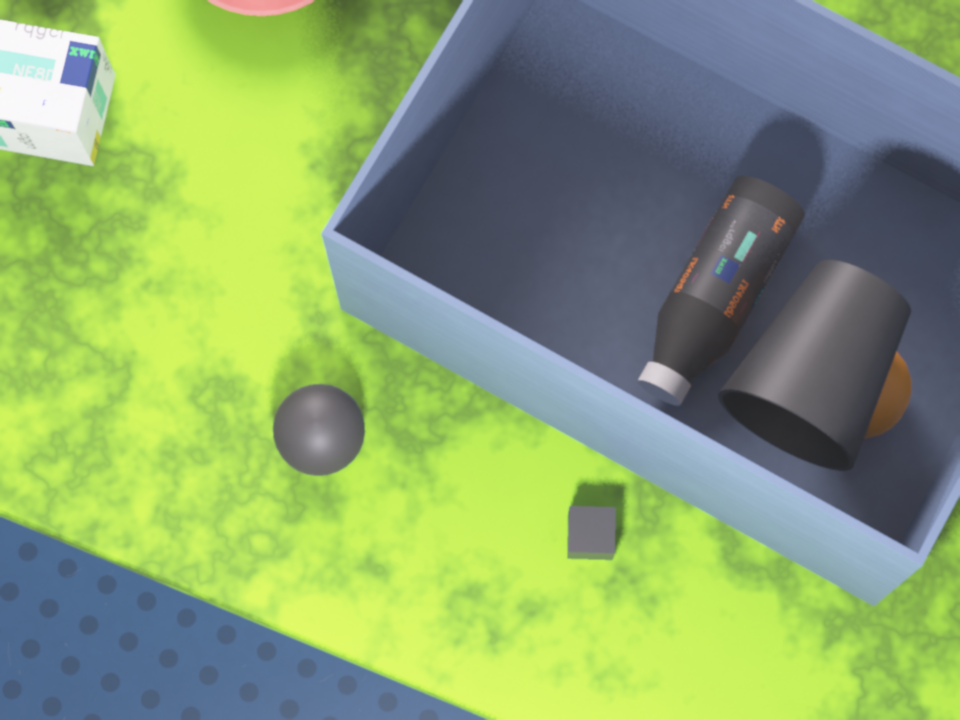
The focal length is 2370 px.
Looking through the camera, the bottle @ 720,285 is about 1.4 meters away.
Relative to the camera, the point at 313,560 sits at a depth of 1.5 meters.
The camera is separated from the cup @ 821,366 by 1.3 meters.
Measured from the camera, the ball @ 318,429 is 1.4 meters away.
The z-distance from the camera to the point at 662,407 is 1.5 meters.
The camera depth at the cube @ 591,533 is 1.4 meters.
